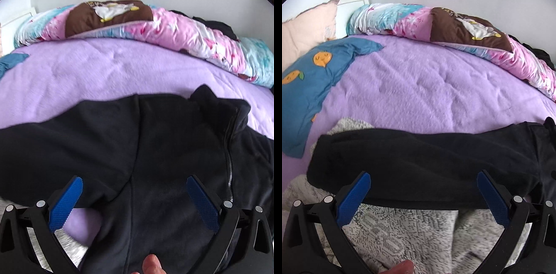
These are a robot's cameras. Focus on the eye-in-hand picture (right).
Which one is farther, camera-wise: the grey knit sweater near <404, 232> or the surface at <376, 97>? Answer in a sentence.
I think the surface at <376, 97>.

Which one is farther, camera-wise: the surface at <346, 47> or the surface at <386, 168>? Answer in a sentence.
I think the surface at <346, 47>.

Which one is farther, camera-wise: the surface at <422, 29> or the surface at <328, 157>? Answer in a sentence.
I think the surface at <422, 29>.

